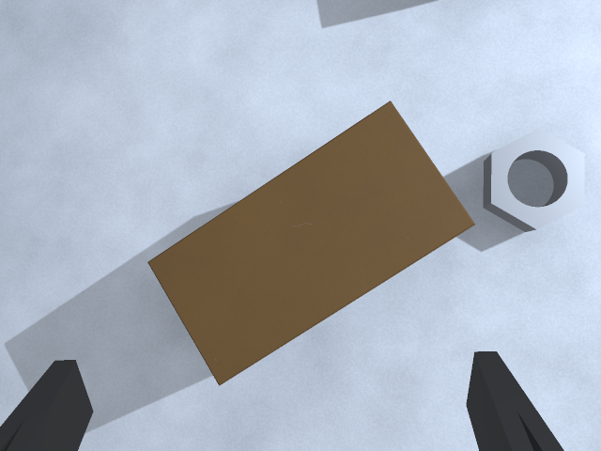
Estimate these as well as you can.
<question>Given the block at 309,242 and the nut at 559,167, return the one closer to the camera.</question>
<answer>the block</answer>
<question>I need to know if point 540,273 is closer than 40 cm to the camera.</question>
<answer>yes</answer>
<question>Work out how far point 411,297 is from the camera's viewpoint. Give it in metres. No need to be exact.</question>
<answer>0.22 m</answer>
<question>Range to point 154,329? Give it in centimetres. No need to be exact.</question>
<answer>24 cm</answer>
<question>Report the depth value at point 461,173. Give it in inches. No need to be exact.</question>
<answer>9 in</answer>
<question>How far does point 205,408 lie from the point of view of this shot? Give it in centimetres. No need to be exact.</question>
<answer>23 cm</answer>
